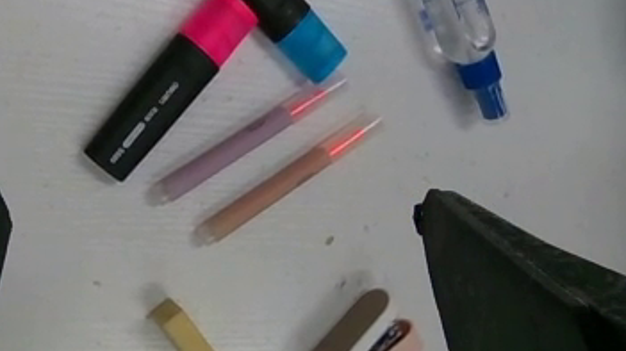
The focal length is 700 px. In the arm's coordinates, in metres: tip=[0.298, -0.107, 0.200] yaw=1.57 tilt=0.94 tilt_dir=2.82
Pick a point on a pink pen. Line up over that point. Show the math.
Pink pen: at (284, 114)
Where the gripper would land: (65, 157)
Error right in the picture ~ 0.111 m
Error up in the picture ~ 0.019 m
Picture right, in the arm's axes = (cos(yaw), sin(yaw)) = (cos(1.57), sin(1.57)) = (0.001, 1.000)
Picture up, in the arm's axes = (-sin(yaw), cos(yaw)) = (-1.000, 0.001)
Move = error right * picture right + error up * picture up = 0.111 * (0.001, 1.000) + 0.019 * (-1.000, 0.001) = (-0.019, 0.111) m
New position = tip + move = (0.298, -0.107) + (-0.019, 0.111) = (0.279, 0.004) m
Distance to move = sqrt((-0.019)**2 + 0.111**2) = 0.113 m
Lined up before the move (within 0.02 m)? 0.113 >= 0.02, so no
